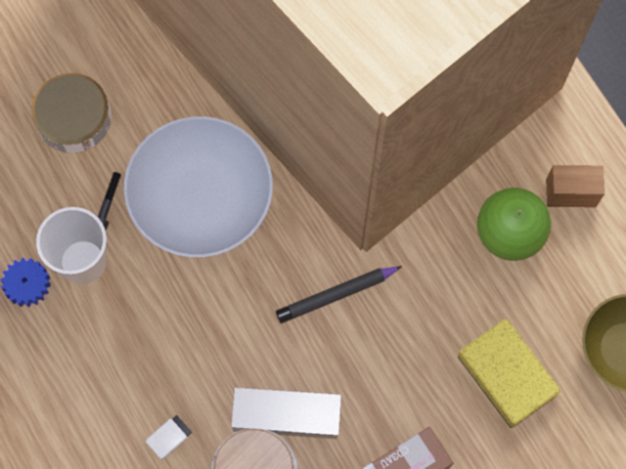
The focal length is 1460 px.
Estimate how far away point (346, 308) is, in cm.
158.3
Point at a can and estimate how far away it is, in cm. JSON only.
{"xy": [71, 112], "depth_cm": 160.8}
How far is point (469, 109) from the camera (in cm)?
140.4
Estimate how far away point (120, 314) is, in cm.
157.9
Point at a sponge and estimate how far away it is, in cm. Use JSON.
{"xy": [509, 373], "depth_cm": 153.4}
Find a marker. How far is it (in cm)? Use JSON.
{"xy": [335, 293], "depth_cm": 157.1}
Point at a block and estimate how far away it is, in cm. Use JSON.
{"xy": [287, 412], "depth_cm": 151.7}
